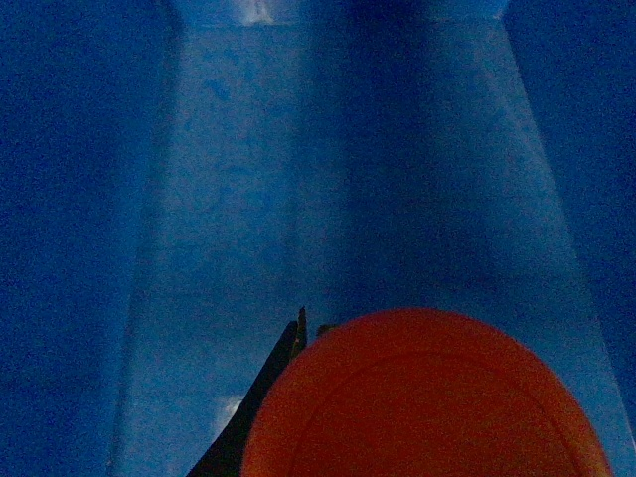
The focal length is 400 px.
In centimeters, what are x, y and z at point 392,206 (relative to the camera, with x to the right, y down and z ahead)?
(4.6, -2.9, 28.8)

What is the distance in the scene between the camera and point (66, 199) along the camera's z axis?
8.45 inches

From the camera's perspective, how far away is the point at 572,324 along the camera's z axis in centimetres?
25.0

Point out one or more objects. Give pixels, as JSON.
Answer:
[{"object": "red button", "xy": [426, 397]}]

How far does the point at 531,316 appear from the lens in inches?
10.22

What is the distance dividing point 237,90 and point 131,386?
236 mm

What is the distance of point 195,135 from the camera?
1.035 feet

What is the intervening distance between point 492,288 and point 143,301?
9.18 inches

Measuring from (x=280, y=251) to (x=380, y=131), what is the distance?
0.136m

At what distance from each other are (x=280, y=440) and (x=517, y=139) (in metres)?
0.325

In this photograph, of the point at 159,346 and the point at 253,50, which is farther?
the point at 253,50

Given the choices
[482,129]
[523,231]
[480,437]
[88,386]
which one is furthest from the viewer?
[482,129]

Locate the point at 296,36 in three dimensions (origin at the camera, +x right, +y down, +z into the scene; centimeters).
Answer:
(-2.8, -19.1, 36.1)

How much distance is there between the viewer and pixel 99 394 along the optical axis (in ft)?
0.802

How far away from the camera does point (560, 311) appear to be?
0.255 m

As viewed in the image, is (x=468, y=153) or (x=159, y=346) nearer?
(x=159, y=346)

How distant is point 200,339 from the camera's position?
0.829ft

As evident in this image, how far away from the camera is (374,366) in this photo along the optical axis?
0.208 ft
